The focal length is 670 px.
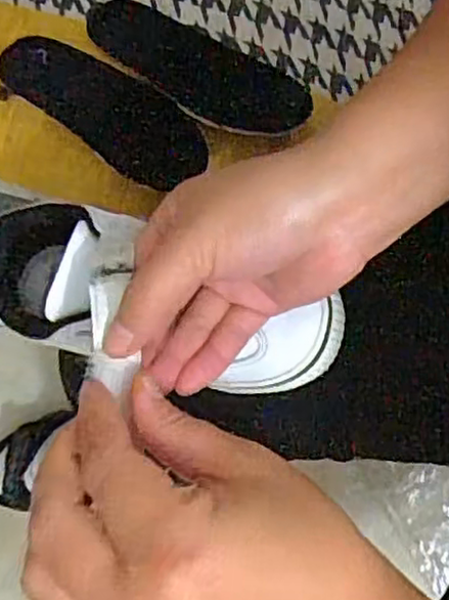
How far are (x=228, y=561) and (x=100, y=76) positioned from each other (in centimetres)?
36.7

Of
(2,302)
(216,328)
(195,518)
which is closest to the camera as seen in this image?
(195,518)

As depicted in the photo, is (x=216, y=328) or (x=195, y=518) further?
(x=216, y=328)

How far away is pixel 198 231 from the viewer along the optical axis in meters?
0.255

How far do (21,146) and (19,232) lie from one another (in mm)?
171

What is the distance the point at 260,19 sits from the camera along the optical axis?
0.484m

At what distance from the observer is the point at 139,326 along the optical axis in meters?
0.268

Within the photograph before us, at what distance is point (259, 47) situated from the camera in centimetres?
48.1

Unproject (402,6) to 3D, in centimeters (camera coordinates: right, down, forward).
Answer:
(13.7, -22.8, 47.5)

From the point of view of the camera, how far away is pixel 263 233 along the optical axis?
251 millimetres

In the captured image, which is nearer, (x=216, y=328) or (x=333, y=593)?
(x=333, y=593)

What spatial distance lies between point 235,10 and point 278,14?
33 millimetres

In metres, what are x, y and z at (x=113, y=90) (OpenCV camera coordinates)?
(-0.079, -0.151, 0.478)

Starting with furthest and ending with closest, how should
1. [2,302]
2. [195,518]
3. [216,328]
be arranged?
[2,302] > [216,328] > [195,518]

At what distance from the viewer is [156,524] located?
22.2cm

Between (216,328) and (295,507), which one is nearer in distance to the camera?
(295,507)

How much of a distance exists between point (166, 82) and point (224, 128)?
58 millimetres

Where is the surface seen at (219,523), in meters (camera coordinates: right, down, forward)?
(0.000, 0.065, 0.220)

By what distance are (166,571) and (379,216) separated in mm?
140

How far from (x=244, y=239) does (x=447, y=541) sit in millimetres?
672

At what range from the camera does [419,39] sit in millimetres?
274

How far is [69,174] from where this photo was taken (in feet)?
1.602

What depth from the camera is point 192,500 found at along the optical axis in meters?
0.225
